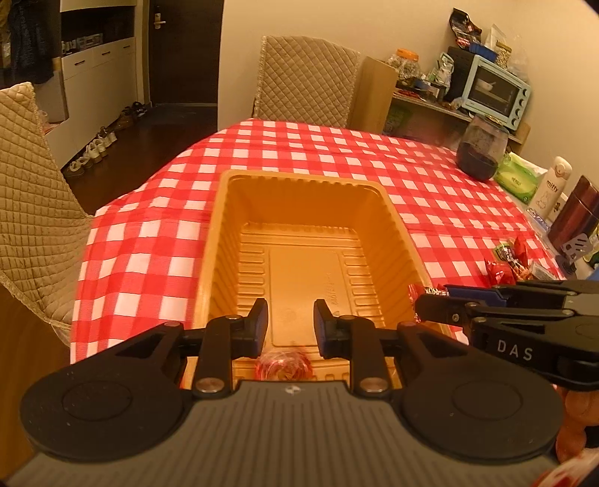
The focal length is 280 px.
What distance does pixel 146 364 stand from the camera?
64mm

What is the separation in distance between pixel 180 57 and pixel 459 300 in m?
3.227

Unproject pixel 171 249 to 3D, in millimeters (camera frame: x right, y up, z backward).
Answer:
(-146, -15, -317)

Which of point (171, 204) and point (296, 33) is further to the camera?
point (296, 33)

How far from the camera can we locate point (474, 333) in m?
0.116

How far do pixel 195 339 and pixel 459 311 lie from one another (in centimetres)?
15.4

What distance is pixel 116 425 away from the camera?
0.130 feet

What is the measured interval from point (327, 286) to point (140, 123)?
2.808m

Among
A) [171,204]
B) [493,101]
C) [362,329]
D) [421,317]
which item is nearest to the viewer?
[362,329]

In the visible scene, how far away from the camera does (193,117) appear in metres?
2.512

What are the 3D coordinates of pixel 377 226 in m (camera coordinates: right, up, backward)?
(0.109, 0.013, -0.341)

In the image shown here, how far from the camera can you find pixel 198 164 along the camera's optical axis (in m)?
0.466

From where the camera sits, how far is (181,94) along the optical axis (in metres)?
2.662

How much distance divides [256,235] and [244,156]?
0.703ft

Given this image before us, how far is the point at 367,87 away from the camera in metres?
1.199

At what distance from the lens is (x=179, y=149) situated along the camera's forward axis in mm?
2006

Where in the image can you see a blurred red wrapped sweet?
[283,367]

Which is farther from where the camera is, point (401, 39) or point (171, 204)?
point (401, 39)
